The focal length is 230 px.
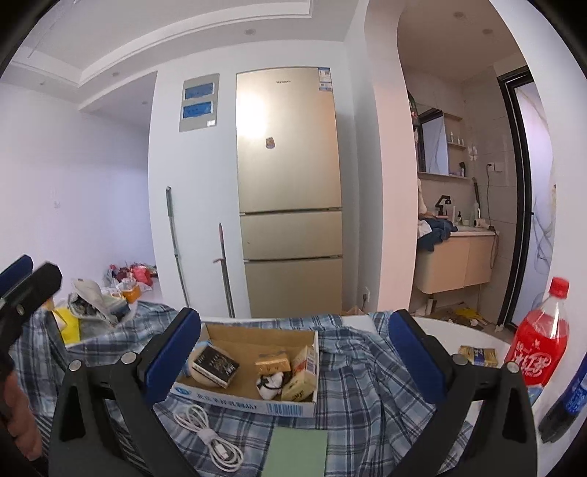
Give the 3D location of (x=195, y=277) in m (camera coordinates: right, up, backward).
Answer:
(-0.806, -0.273, -1.737)

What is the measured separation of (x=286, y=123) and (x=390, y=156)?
0.609 metres

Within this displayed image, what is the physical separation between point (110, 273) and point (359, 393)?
3.146 meters

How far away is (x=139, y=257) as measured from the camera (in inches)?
114.99

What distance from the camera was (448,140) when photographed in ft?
4.815

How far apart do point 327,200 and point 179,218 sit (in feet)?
3.964

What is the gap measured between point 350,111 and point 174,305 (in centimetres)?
221.8

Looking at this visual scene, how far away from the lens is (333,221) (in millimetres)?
1133

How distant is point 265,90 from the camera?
3.260 ft

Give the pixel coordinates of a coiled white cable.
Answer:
(209, 437)

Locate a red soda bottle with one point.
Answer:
[539,341]

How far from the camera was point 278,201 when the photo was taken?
1115mm

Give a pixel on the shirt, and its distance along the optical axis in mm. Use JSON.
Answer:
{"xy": [367, 385], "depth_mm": 292}

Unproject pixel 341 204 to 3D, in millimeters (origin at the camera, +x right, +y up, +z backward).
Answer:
(246, 208, -1119)

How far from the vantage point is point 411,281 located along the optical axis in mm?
1285

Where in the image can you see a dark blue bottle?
(565,404)

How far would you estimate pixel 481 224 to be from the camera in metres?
1.359

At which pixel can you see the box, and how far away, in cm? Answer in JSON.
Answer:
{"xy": [250, 402], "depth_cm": 24.9}

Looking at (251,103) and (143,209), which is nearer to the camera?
(251,103)

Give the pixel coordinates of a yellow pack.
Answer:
[479,355]

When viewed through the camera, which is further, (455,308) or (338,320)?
(455,308)

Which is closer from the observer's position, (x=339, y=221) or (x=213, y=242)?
(x=339, y=221)

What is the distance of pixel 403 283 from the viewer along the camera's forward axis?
128.8 centimetres
